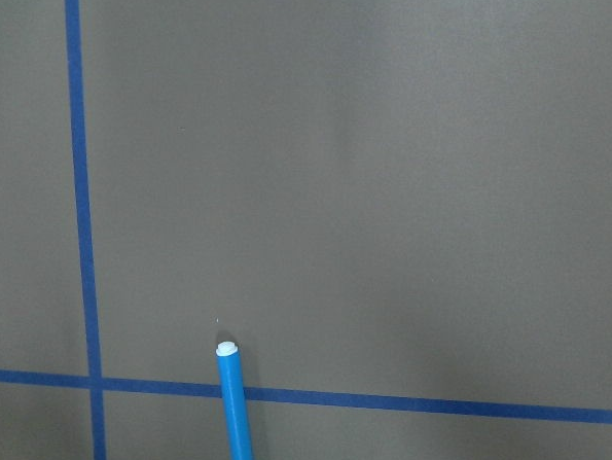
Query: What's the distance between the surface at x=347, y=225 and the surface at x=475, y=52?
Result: 0.133 m
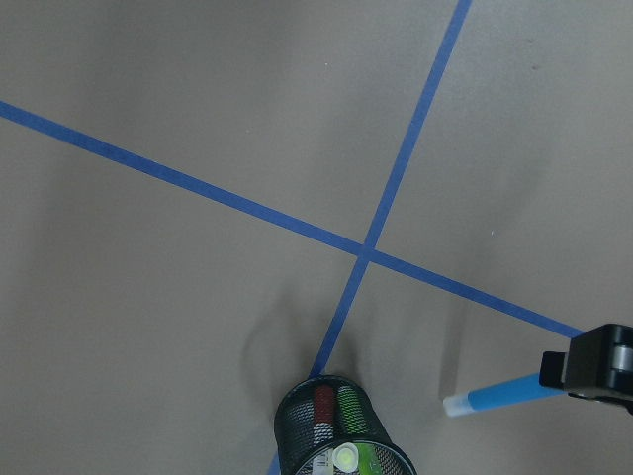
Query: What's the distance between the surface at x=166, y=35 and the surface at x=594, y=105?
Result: 0.342 m
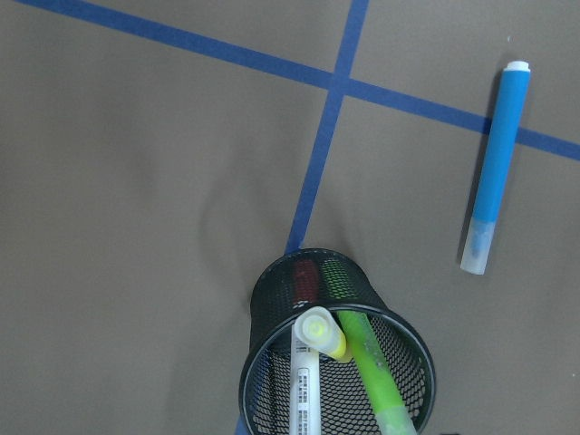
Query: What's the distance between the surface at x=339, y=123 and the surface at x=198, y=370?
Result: 0.189 m
